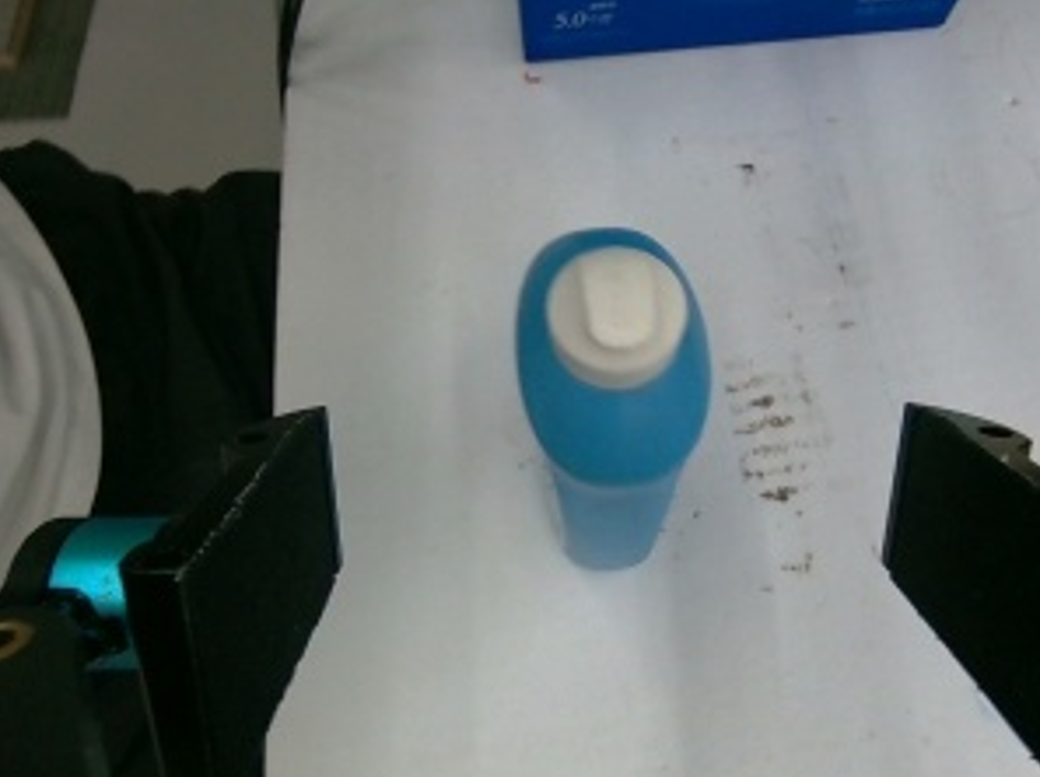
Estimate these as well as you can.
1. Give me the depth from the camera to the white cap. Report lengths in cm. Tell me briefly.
Around 17.0 centimetres.
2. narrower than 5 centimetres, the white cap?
yes
